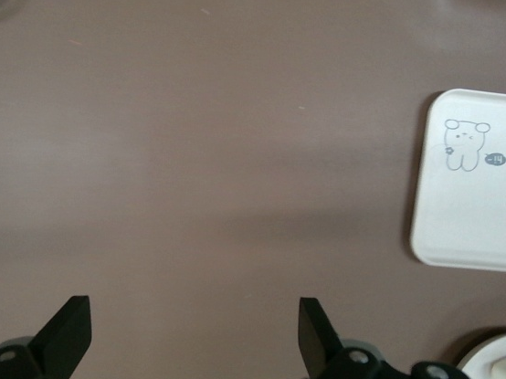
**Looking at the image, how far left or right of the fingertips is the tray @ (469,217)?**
Right 33.3 centimeters

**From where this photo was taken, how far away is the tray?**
Roughly 44.8 centimeters

